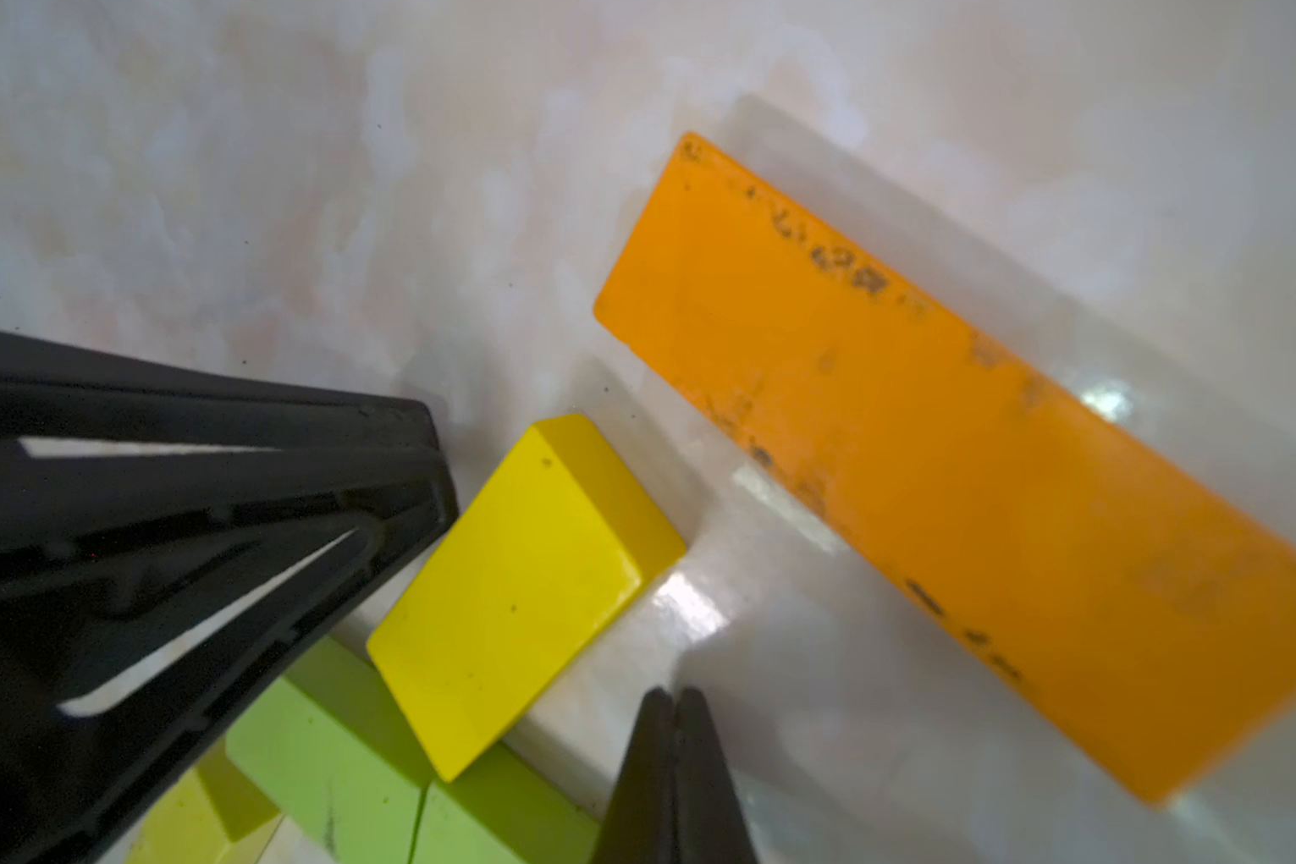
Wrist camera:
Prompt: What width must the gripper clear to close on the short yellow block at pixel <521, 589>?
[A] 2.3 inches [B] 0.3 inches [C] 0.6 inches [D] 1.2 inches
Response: D

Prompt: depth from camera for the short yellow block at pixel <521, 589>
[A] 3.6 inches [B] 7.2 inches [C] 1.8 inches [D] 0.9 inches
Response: A

